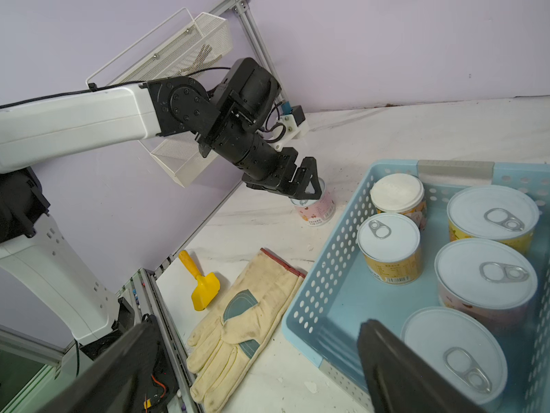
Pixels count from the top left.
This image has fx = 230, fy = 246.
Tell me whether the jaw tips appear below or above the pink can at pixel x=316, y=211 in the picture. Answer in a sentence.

In the picture, the jaw tips are below the pink can at pixel x=316, y=211.

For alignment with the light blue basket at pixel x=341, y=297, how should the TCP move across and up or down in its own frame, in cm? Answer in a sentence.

It's 13.2 cm to the right and 19.3 cm down in the gripper's frame.

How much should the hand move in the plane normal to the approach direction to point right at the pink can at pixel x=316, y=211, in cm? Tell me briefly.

Go 11.7 cm to the right and 12.7 cm down.

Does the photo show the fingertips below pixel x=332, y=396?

No.

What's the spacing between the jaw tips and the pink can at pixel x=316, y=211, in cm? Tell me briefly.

Around 37.3 cm to the pink can at pixel x=316, y=211.

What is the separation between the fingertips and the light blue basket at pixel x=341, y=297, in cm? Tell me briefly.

The fingertips are 30.5 cm from the light blue basket.

